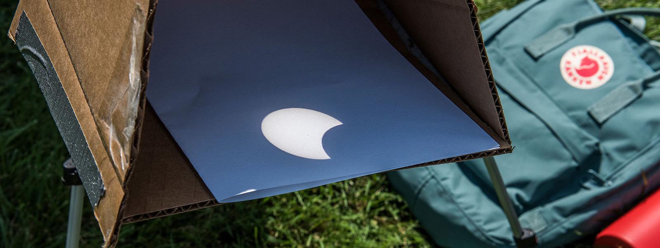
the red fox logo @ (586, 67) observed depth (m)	1.090
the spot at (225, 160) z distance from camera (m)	0.627
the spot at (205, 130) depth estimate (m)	0.654
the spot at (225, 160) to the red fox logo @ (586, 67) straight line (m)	0.663
